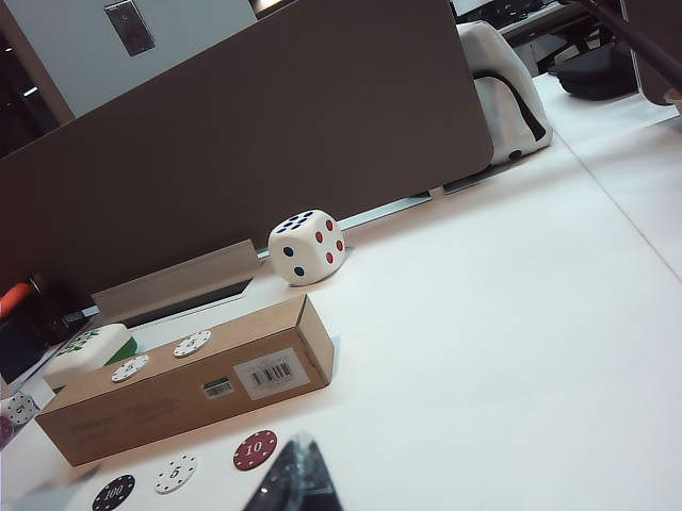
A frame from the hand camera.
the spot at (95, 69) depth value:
126.6 inches
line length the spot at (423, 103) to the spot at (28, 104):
140.7 inches
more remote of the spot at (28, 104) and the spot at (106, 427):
the spot at (28, 104)
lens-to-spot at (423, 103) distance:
27.6 inches
